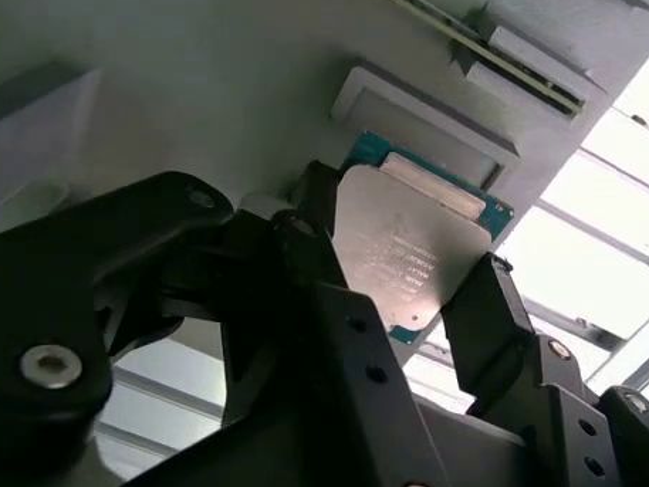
What depth does the camera see the cpu at (408,267) at?
[A] 0.086m [B] 0.146m
Answer:
[B] 0.146m
At what distance from the camera does pixel (398,46) appear?
[A] 0.165m [B] 0.093m
Answer:
[A] 0.165m
is pixel (487,50) behind pixel (36,181) depth-wise
[A] No [B] Yes
Answer:
[A] No
What depth does the camera see pixel (520,384) at?
[A] 0.108m [B] 0.225m [C] 0.052m
Answer:
[A] 0.108m
Checking: how far is pixel (391,198) from my camera right now?
[A] 0.082m [B] 0.381m [C] 0.228m [D] 0.137m
Answer:
[D] 0.137m
please estimate depth for pixel (601,158)
[A] 0.097m [B] 0.182m
Answer:
[B] 0.182m
Work out how far pixel (570,223) is from the camera's viewpoint.
[A] 0.018m [B] 0.195m [C] 0.089m [D] 0.040m
Answer:
[B] 0.195m
